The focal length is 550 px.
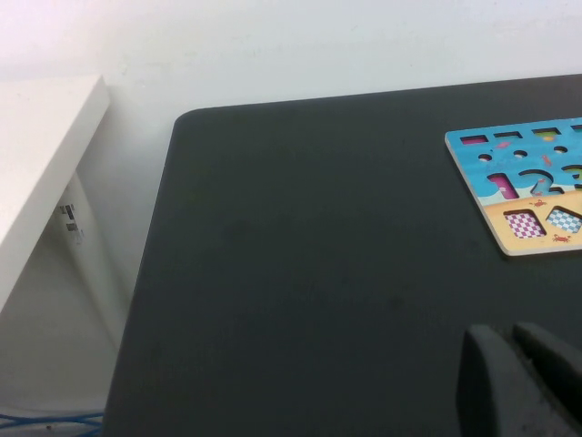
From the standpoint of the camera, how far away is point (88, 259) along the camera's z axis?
2.227 ft

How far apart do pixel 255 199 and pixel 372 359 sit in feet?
0.65

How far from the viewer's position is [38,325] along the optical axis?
80.0 cm

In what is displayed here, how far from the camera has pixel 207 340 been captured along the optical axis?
0.37 metres

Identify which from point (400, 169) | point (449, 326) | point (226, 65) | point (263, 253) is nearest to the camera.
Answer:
point (449, 326)

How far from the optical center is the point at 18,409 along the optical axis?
3.013 feet

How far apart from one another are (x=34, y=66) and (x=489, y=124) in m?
0.50

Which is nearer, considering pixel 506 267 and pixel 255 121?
pixel 506 267

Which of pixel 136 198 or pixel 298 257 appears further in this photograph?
pixel 136 198

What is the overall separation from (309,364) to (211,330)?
2.89 inches

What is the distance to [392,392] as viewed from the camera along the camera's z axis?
1.096 ft

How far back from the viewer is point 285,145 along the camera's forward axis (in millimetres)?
570

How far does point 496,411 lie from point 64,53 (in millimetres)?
642

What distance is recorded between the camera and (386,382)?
0.34 metres

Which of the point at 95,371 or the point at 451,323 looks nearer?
the point at 451,323

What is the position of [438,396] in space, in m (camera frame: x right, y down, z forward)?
(0.086, 0.102, 0.330)

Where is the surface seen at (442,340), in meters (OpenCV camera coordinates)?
(0.098, 0.076, 0.363)

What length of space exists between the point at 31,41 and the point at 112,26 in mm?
92

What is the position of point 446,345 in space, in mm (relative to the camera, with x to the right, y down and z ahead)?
(100, 79, 360)

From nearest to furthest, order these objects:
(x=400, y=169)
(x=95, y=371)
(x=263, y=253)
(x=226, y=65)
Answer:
(x=263, y=253) → (x=400, y=169) → (x=226, y=65) → (x=95, y=371)

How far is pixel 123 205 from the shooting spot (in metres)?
0.74

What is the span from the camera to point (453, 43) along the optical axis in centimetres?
63.0

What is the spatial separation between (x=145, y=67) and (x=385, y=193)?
1.048 feet
